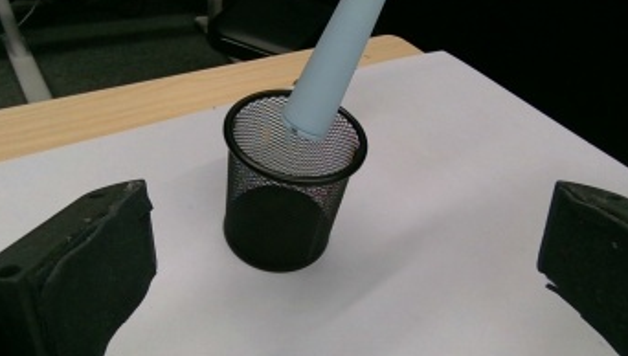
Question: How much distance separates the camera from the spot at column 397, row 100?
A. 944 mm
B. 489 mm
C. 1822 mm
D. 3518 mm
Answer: B.

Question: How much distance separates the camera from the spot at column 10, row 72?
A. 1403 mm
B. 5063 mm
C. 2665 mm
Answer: A.

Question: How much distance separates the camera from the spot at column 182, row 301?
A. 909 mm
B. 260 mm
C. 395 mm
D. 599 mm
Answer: B.

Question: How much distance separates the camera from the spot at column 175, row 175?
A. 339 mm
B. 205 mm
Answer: A.

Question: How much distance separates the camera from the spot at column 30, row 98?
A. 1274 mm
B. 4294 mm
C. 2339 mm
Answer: A.

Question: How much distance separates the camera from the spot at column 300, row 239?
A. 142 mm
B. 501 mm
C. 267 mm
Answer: C.

